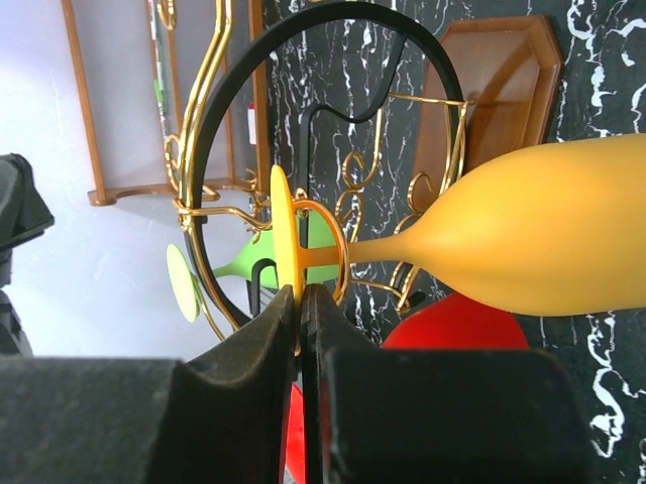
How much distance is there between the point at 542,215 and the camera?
14.4 centimetres

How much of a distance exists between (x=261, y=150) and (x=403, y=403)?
743 mm

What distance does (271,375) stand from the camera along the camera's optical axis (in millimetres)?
90

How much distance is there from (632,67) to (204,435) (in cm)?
35.8

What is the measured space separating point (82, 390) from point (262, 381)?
50mm

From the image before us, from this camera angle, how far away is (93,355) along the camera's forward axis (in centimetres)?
83.1

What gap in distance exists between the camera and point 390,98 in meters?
0.475

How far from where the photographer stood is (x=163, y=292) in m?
0.882

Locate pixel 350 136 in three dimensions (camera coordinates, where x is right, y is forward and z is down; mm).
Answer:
(37, 548, -151)

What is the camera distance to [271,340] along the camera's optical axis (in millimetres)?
92

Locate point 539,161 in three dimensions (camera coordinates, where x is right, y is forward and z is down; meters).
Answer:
(0.085, 0.154, -0.033)

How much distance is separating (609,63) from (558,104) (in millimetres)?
41

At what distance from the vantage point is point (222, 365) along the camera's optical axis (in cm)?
7.4

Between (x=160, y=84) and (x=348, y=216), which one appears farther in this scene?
(x=160, y=84)

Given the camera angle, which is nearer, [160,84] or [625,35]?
[625,35]

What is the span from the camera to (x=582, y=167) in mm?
146

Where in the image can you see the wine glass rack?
(500, 71)

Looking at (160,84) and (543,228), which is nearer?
(543,228)
